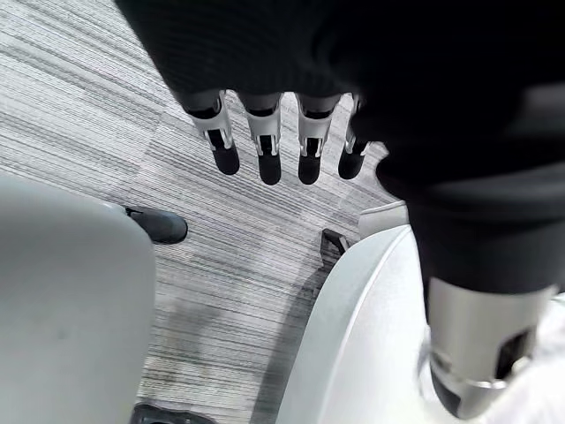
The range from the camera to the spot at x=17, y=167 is 456 mm.
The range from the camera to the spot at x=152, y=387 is 519 mm.
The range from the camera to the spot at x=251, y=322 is 589 mm.
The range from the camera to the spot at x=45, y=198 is 149 mm.
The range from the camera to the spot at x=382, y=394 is 333 mm.
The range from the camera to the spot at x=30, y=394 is 138 mm.
